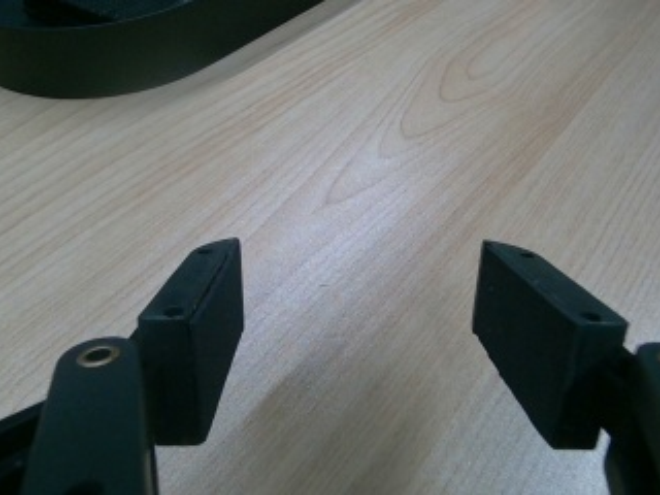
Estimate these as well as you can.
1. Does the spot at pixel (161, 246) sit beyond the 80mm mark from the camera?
Yes
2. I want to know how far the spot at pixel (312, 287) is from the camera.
138mm
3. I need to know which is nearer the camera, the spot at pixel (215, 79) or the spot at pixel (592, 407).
The spot at pixel (592, 407)
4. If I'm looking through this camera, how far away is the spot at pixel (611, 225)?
155mm
